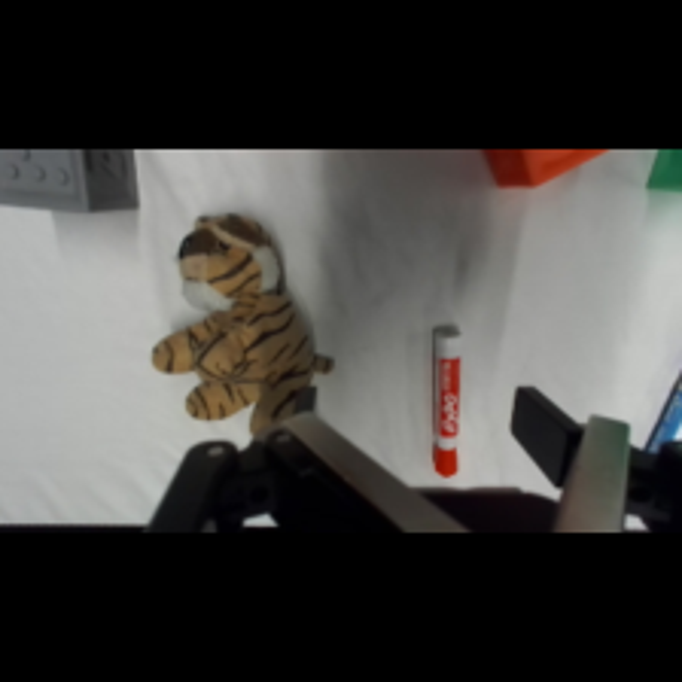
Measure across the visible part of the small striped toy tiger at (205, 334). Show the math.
Physical size ≈ 9.6 cm
Opposite edges: (154, 358), (290, 296)
Size in the image = √((290 - 154)² + (358 - 296)²) = 149 px
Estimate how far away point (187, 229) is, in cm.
24.7
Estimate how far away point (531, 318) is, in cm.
26.6
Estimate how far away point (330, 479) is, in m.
0.087
